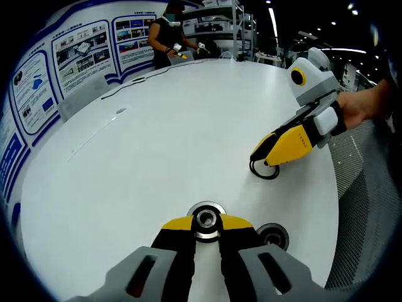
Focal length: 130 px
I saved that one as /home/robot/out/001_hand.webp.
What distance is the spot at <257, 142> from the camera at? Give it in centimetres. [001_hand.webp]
22.4 cm
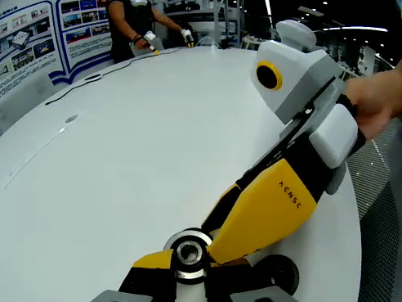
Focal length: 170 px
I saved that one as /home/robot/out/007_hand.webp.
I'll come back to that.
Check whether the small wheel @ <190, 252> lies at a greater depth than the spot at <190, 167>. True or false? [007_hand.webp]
false
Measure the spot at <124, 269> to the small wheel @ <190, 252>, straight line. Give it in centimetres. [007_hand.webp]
6.3 cm
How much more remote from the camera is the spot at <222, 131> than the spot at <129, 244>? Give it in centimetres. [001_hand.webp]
13.7 cm
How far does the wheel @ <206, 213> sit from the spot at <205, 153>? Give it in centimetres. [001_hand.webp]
10.7 cm
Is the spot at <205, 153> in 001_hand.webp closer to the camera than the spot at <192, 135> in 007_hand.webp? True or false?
true
